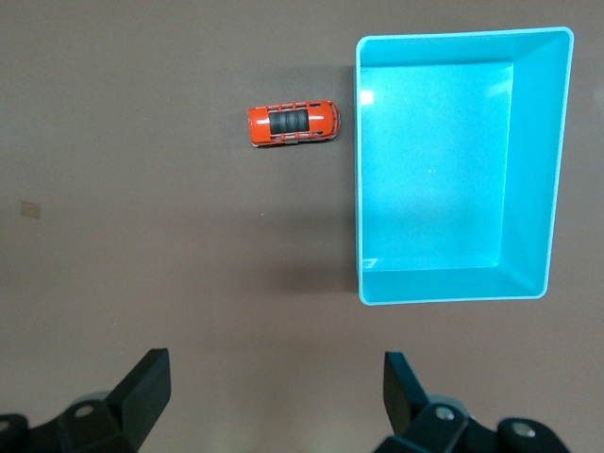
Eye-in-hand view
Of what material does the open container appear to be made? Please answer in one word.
Plastic
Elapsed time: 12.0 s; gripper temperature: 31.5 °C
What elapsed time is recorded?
The recorded elapsed time is 12.0 s.
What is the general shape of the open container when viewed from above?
Rectangular with rounded corners
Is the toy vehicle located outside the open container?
Yes, it is outside.
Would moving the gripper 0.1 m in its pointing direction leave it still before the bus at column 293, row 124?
yes
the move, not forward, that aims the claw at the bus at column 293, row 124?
The alignment correction needed for the bus at column 293, row 124 in the end effector's frame is 0.001 m right and 0.156 m up.
